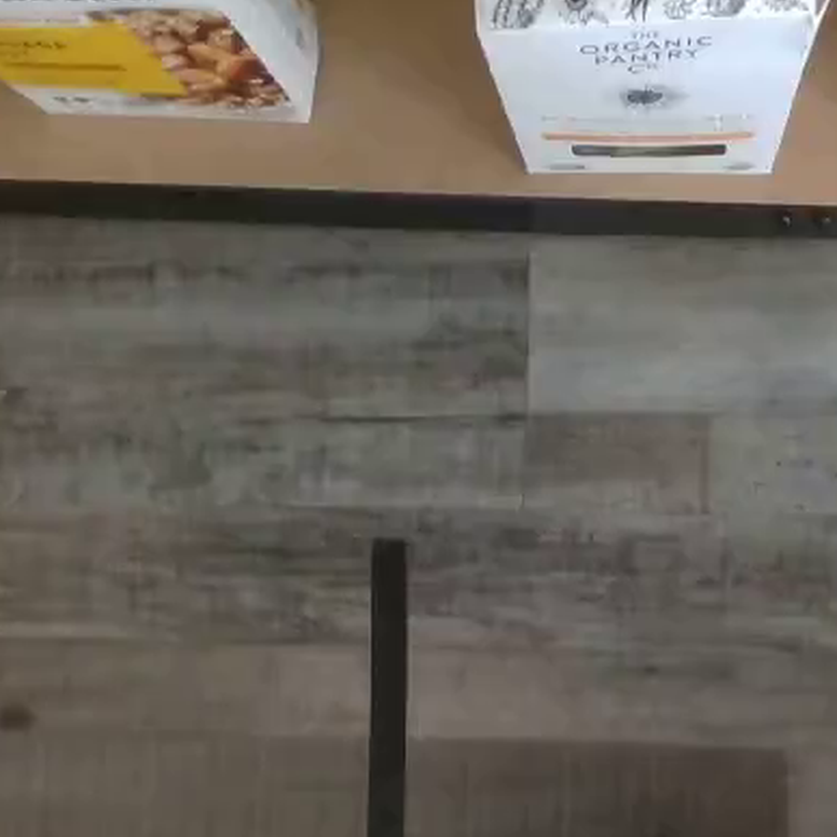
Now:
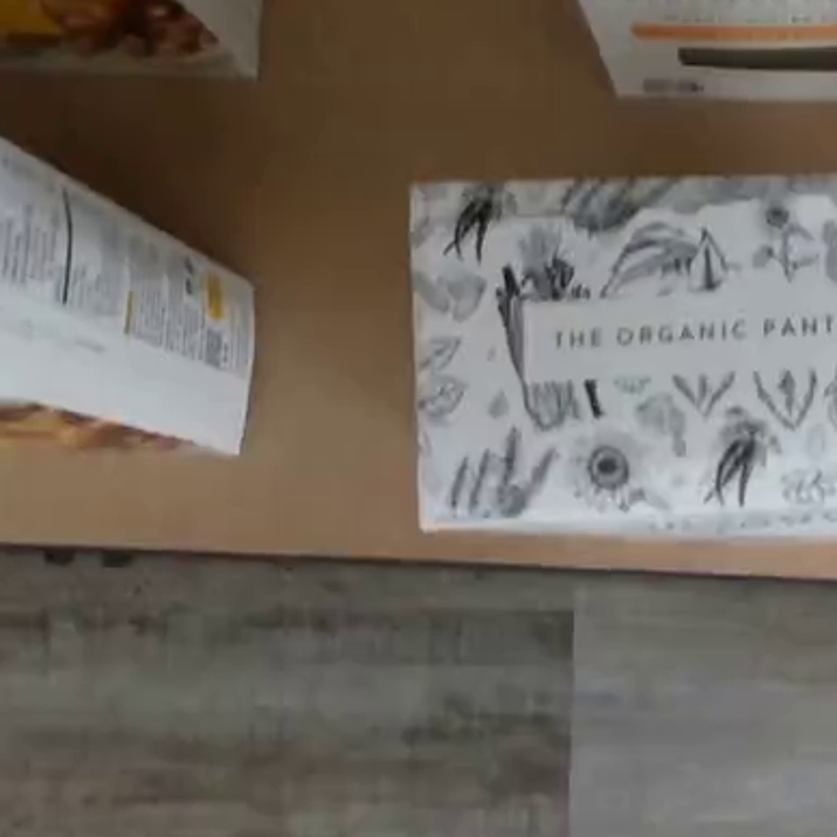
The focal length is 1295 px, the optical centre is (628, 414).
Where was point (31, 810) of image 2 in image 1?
[145, 400]
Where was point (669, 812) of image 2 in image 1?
[595, 389]
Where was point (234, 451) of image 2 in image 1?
[305, 121]
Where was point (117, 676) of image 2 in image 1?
[206, 308]
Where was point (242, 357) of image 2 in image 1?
[313, 52]
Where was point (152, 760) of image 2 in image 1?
[233, 364]
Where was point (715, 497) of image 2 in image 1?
[630, 15]
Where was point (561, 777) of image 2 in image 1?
[522, 369]
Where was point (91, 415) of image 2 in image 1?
[248, 41]
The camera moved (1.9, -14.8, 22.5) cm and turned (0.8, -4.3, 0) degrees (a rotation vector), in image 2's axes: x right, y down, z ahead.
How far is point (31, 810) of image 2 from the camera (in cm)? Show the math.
Same point in image 1: (145, 400)
Lens distortion: small
Corrected for the turn = (145, 400) rotated by (-0.8, 4.3, 0) degrees = (253, 418)
Parallax in y = 418 - 810 = -392 px
Pixels from centre = 418 - 414 = 4 px
Depth = (focal length * move down - pixels from centre * move ahead) / parallax = (1295 * (-14.8) - 4 * 22.5) / (-392) = (-19166 - 90) / (-392) = -19256 / (-392) = 49.1 cm
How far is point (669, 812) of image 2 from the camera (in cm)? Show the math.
Same point in image 1: (595, 389)
Lens distortion: small
Corrected for the turn = (595, 389) rotated by (-0.8, 4.3, 0) degrees = (692, 407)
Parallax in y = 407 - 812 = -405 px
Pixels from centre = 407 - 414 = -7 px
Depth = (focal length * move down - pixels from centre * move ahead) / parallax = (1295 * (-14.8) - (-7) * 22.5) / (-405) = (-19166 - (-157.5)) / (-405) = -19008.5 / (-405) = 46.9 cm
